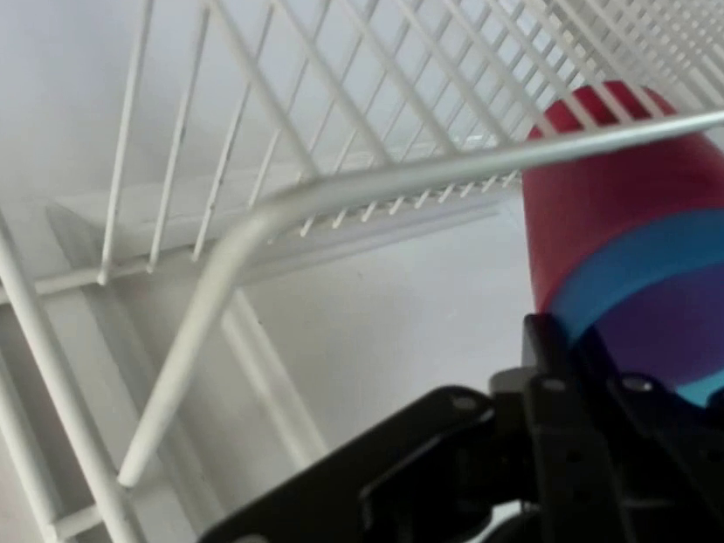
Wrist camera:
greater camera distance (the spot at (x=682, y=340), the pink cup at (x=650, y=182)) ... The spot at (x=682, y=340).
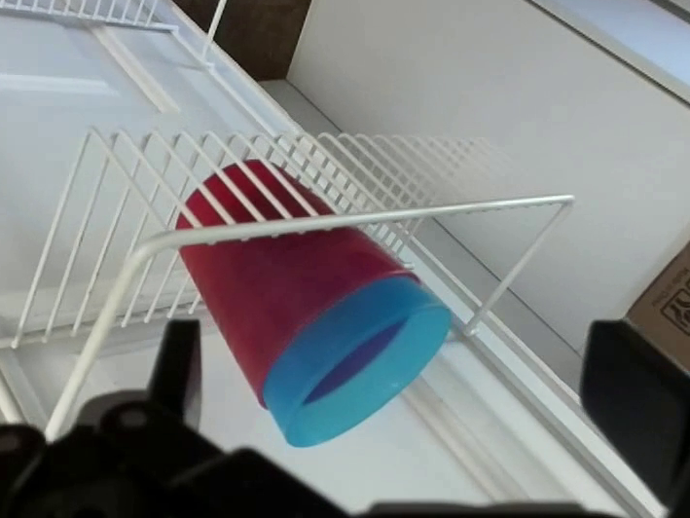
greater camera distance (the spot at (x=156, y=105), the pink cup at (x=280, y=284)) ... The spot at (x=156, y=105).
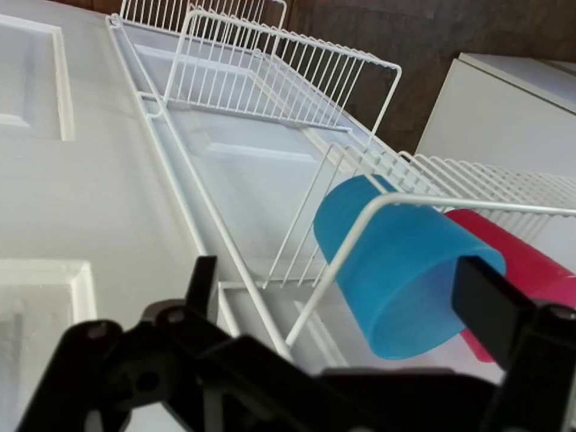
greater camera distance (the pink cup at (x=527, y=257), the blue cup at (x=396, y=245)) ... The pink cup.
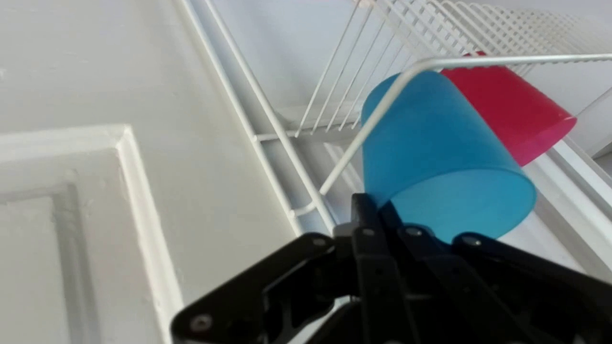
greater camera distance (the spot at (x=183, y=316), the blue cup at (x=434, y=138)) ... The blue cup at (x=434, y=138).
